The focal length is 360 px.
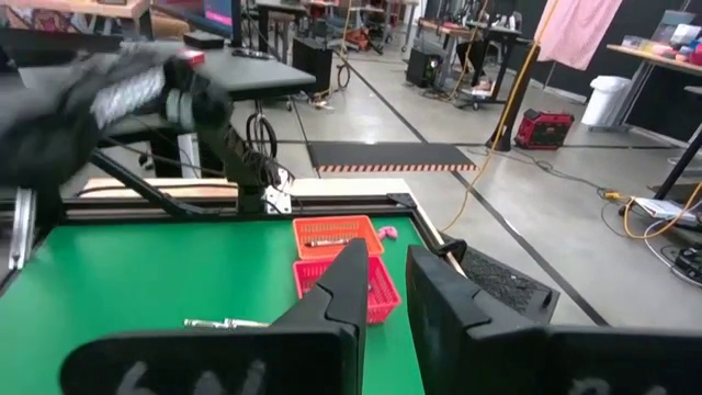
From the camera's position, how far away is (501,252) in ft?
7.213

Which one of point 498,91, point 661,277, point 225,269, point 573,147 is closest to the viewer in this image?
point 225,269

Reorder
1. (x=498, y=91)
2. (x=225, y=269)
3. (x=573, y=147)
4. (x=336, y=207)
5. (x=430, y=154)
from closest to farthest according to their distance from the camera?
(x=225, y=269)
(x=336, y=207)
(x=430, y=154)
(x=573, y=147)
(x=498, y=91)

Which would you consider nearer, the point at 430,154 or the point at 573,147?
the point at 430,154

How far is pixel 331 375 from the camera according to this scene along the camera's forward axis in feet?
0.126

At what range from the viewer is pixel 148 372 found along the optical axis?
0.036 meters

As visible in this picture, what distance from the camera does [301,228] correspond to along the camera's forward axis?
2.365 ft

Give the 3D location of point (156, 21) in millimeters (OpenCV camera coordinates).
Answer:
(-1246, -1110, 2187)

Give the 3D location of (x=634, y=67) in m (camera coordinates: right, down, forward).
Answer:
(3.587, -1.680, 4.469)

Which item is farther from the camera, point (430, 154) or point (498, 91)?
point (498, 91)

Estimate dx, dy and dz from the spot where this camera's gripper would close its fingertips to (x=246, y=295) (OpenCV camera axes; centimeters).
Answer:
(-19.1, 14.3, 47.5)

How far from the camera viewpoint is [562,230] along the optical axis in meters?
2.519

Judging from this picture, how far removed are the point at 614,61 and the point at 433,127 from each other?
2908 mm

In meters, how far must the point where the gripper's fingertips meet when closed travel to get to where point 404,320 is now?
0.520

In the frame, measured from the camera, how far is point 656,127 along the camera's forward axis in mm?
4495

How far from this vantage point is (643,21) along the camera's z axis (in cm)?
426.8

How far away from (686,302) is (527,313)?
1.769 m

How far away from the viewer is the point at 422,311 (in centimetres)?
8.3

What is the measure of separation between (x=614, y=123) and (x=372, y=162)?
3943mm

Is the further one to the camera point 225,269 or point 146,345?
point 225,269

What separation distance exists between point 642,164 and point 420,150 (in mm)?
2689

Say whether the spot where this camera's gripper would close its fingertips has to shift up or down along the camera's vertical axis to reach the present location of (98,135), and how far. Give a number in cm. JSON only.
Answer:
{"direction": "up", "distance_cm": 6.6}

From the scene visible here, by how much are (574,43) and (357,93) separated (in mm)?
2900

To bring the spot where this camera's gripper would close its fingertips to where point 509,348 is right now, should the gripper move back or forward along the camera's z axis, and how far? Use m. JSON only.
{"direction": "back", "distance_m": 0.062}

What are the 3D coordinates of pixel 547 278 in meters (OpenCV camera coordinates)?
(1.136, 0.469, 2.060)

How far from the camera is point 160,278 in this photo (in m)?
0.589

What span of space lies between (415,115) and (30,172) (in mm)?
4018
